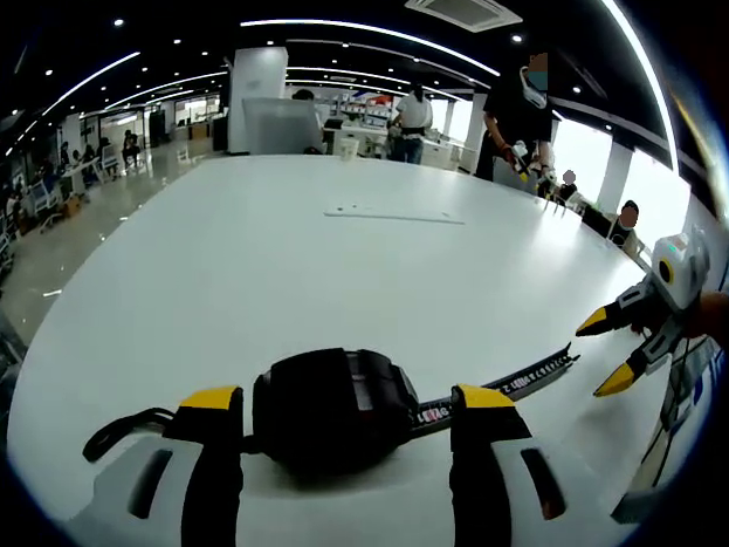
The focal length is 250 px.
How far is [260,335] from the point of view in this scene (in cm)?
20.7

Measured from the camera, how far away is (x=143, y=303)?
20.1cm

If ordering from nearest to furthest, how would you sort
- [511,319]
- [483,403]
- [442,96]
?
[483,403], [511,319], [442,96]

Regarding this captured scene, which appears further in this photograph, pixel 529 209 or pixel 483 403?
pixel 529 209

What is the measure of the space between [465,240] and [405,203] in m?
0.18

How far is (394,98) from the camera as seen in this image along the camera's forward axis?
5072mm

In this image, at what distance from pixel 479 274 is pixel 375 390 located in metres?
0.31

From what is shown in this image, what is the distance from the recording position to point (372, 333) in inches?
9.13

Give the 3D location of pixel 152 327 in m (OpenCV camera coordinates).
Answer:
(-0.218, 0.056, 0.182)

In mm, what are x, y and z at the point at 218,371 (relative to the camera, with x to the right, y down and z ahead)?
(-121, 82, 168)

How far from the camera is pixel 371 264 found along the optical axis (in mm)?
325

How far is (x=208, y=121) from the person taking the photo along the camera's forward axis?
399.3cm

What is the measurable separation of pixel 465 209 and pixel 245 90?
4769 mm

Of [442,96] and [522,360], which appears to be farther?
[442,96]

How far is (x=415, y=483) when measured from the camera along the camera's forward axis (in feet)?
0.40

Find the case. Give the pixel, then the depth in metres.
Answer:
[332, 405], 0.088 metres

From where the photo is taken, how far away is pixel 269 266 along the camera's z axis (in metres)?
0.29

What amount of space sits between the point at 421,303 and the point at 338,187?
15.95 inches
